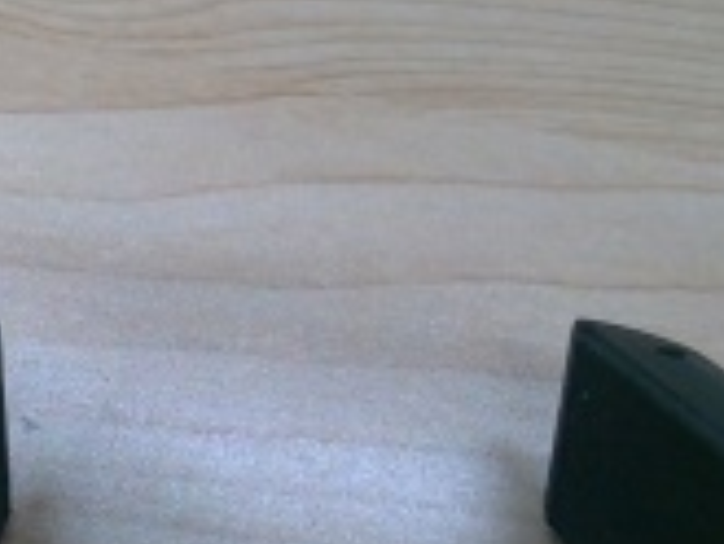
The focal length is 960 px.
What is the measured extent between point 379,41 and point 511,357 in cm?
5.5

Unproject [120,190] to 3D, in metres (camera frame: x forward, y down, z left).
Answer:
(0.129, -0.011, 0.033)

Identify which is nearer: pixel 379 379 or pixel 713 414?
pixel 713 414

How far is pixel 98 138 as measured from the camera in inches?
5.24

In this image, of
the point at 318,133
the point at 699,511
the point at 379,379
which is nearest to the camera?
the point at 699,511

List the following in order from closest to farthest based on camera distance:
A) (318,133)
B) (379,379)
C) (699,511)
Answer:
1. (699,511)
2. (379,379)
3. (318,133)

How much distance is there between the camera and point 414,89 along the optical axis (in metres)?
0.145

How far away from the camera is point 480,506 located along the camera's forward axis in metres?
0.111

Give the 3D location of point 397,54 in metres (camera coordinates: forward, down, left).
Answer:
(0.149, -0.032, -0.005)

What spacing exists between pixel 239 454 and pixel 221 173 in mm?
42

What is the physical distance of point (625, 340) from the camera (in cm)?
9.2

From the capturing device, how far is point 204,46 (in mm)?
145

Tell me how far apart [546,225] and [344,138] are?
0.030 metres

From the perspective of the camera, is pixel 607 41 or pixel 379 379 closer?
pixel 379 379

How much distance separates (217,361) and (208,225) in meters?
0.021

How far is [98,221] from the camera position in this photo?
0.411 feet

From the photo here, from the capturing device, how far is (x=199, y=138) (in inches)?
5.32

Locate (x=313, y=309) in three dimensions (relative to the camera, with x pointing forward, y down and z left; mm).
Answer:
(122, 5, 6)

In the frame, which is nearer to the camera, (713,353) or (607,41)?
(713,353)

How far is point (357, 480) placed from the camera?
0.110 metres

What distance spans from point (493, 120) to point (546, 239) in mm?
21

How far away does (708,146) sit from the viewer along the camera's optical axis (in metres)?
0.145

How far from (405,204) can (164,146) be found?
0.034 m
